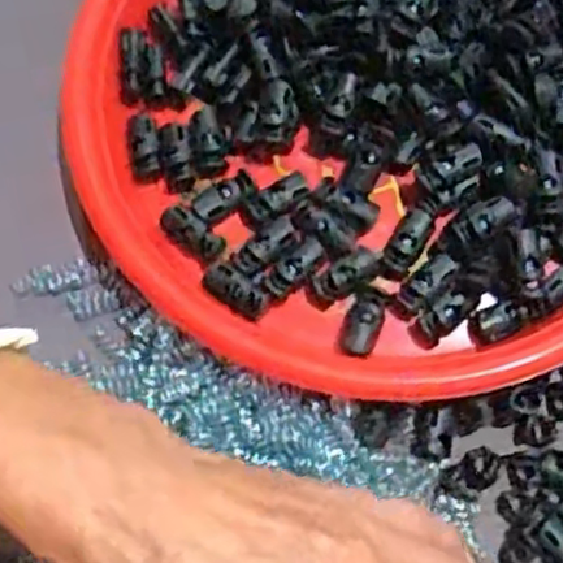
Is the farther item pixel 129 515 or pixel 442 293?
pixel 442 293

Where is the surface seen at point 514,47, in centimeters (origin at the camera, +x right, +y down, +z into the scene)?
(9.8, -9.8, 36.3)

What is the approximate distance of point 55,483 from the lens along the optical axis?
246mm

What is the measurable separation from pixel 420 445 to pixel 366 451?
2.2cm

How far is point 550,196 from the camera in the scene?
0.347 m

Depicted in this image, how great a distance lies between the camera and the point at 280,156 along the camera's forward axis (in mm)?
369

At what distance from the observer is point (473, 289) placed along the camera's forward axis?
13.36 inches

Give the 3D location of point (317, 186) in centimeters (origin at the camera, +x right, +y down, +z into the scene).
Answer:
(1.5, -3.9, 35.7)

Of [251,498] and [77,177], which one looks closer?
[251,498]

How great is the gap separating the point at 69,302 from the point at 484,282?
16.3 centimetres

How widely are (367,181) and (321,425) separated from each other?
10.4 centimetres

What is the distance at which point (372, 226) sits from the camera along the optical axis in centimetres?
35.5

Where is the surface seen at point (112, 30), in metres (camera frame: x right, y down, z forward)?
(-0.069, -0.103, 0.365)

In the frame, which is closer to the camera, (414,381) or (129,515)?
(129,515)

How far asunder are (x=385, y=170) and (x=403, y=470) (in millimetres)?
121

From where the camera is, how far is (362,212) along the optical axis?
0.351m

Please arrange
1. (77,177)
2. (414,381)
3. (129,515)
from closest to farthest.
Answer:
1. (129,515)
2. (414,381)
3. (77,177)

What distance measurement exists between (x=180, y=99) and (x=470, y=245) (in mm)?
137

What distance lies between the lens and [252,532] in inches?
9.48

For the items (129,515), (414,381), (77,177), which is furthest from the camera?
(77,177)

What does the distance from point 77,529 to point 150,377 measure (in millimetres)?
100

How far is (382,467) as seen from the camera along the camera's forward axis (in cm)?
32.1

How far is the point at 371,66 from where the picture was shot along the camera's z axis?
1.167 feet
